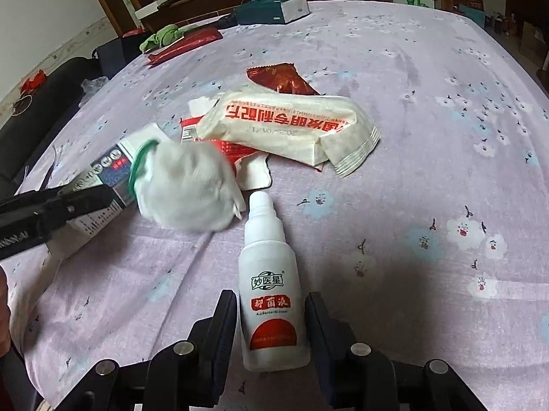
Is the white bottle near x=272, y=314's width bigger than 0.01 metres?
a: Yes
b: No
a
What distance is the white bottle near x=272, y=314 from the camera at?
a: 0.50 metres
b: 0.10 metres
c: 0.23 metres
b
